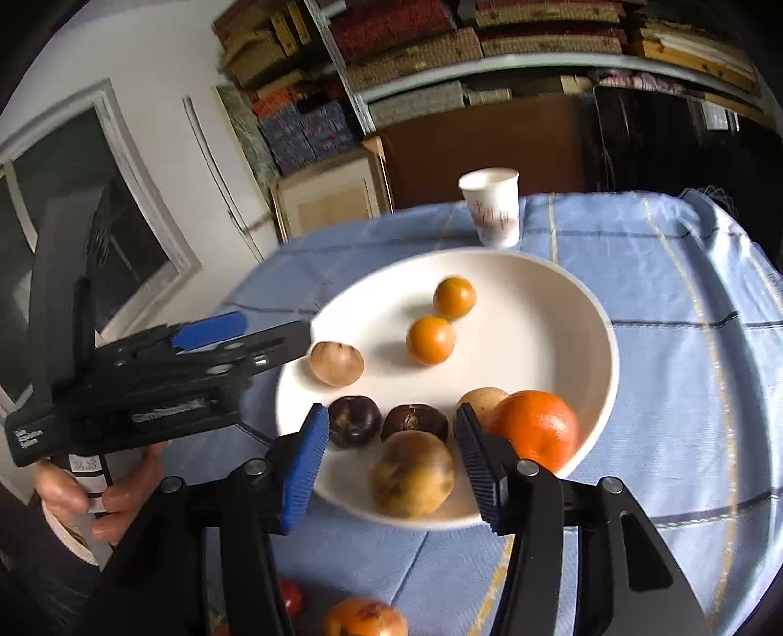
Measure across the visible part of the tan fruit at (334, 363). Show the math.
Real span ≈ 3.5 cm
Edge pixels: (325, 384), (343, 343)
Span in the image = √((343 − 325)² + (384 − 343)²) = 45 px
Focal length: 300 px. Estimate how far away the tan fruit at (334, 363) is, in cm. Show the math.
Distance from the camera = focal length × real span ÷ span in the image = 300 × 3.5 ÷ 45 = 23.3 cm
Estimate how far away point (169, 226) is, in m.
1.024
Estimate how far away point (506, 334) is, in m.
0.238
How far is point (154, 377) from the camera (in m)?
0.083
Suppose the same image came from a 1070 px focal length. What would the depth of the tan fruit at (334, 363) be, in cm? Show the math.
Distance from the camera = focal length × real span ÷ span in the image = 1070 × 3.5 ÷ 45 = 83.2 cm
